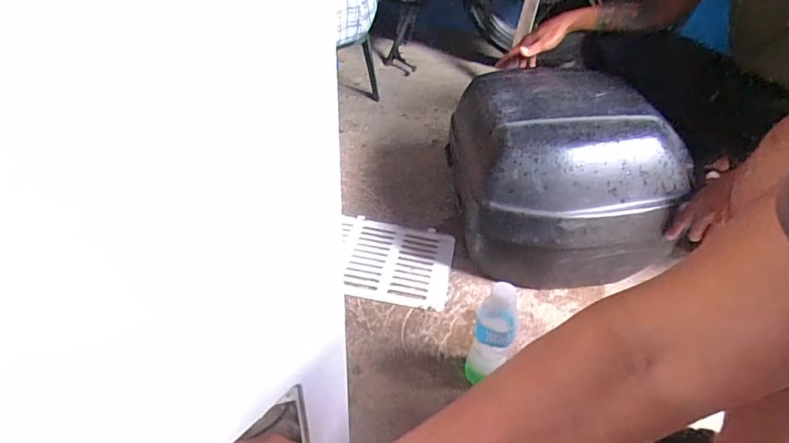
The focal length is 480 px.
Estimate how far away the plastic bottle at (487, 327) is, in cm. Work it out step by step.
Edges: (501, 281), (477, 383)
Real size ~ 14.3 cm
Size in the image = sqrt((501 - 477)**2 + (383 - 281)**2) = 105 px
Depth = focal length * real size / size in the image = 480 * 14.3 / 105 = 65.4 cm
